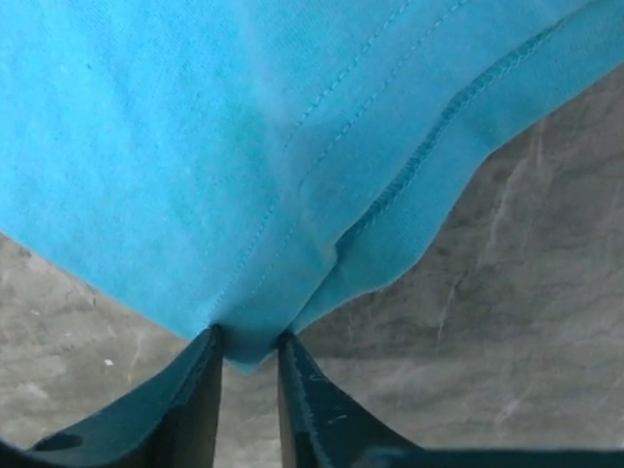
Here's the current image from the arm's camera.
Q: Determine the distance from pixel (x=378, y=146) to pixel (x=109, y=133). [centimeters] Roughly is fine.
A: Close to 6 centimeters.
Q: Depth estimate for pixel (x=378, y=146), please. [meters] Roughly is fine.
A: It's roughly 0.11 meters from the lens.
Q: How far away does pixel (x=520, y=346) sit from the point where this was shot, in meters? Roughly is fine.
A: Roughly 0.14 meters from the viewpoint.
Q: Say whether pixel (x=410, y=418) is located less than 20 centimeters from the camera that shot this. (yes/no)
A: Yes.
